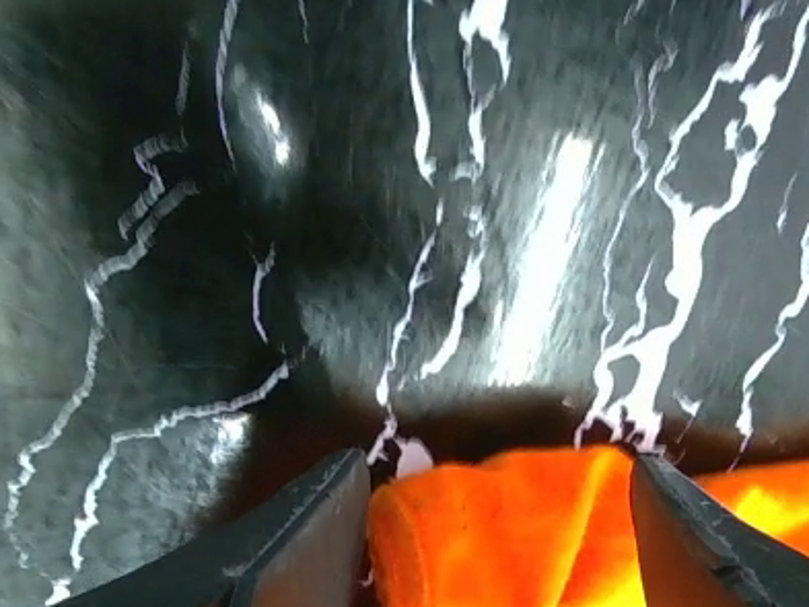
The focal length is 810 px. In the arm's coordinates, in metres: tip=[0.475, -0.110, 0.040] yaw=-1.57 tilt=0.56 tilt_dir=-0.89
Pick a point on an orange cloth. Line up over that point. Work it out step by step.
Orange cloth: at (532, 568)
Where the gripper would land: (449, 400)
Error right in the picture ≈ 0.005 m
Error up in the picture ≈ -0.023 m
Picture right, in the arm's axes = (cos(yaw), sin(yaw)) = (cos(-1.57), sin(-1.57)) = (0.001, -1.000)
Picture up, in the arm's axes = (-sin(yaw), cos(yaw)) = (1.000, 0.001)
Move = error right · picture right + error up · picture up = 0.005 · (0.001, -1.000) + (-0.023) · (1.000, 0.001) = (-0.023, -0.005) m
Goal = tip + move = (0.475, -0.110) + (-0.023, -0.005) = (0.452, -0.115) m
Length of the move = √((-0.023)² + (-0.005)²) = 0.024 m
Lined up already (within 0.02 m)? 0.024 ≥ 0.02, so no
